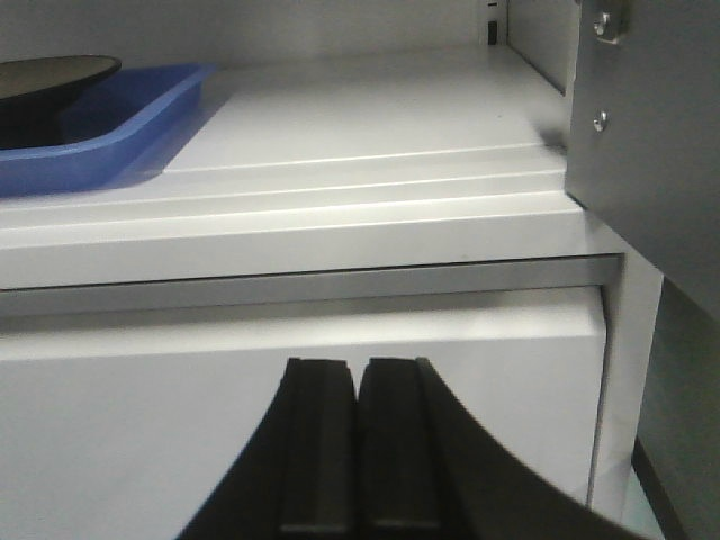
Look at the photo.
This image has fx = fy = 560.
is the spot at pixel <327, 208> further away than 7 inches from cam yes
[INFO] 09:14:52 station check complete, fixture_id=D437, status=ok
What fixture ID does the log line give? The fixture ID in the log line is D437.
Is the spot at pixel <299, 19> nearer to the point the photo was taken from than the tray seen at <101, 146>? no
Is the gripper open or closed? The gripper looks closed or very nearly closed, with its two dark fingers side by side.
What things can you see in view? I can see a blue tray, a dark round object with a lighter top, white shelf surfaces and panels, a grey side panel with bolts, and two dark gripper fingers.
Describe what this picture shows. A dark two-fingered gripper faces a white shelf unit, with a blue tray holding a round, flat-topped object at the left and a grey bolted panel at the right.
